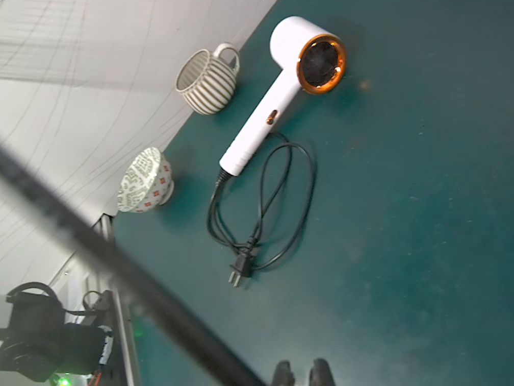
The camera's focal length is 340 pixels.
(1) What's the distance between the striped mug seen at column 207, row 87 and the white hair dryer seen at column 273, row 100 in centimetres? Roughly is fine. Leave out the unit.
Solution: 17
(2) What's the grasp width for the striped mug in centimetres? Roughly is fine. Leave out the unit.
Solution: 11
(3) I'd like the distance from the camera to the white hair dryer. I need it in centimetres. Roughly is fine. Leave out the unit.
Solution: 51
